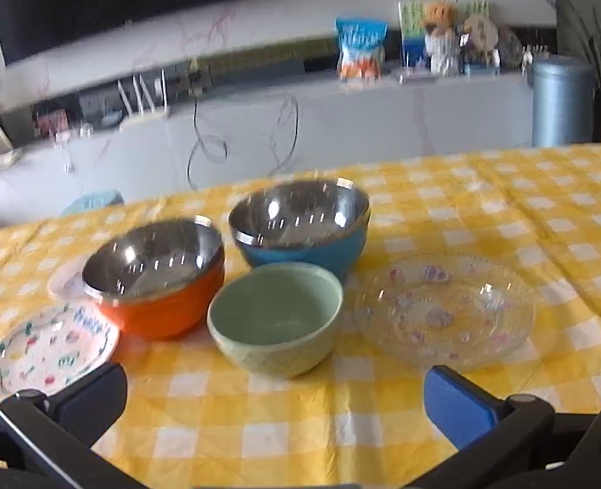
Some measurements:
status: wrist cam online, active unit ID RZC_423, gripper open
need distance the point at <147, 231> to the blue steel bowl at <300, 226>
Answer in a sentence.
I'd say 0.14 m.

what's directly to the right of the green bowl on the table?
A clear plate with a purple and pink floral pattern is to its right.

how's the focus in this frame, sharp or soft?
soft, a bit blurry

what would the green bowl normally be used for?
holding or serving food

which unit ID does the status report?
RZC_423

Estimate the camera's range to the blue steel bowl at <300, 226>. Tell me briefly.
0.43 m.

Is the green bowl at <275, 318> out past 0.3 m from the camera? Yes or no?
Yes

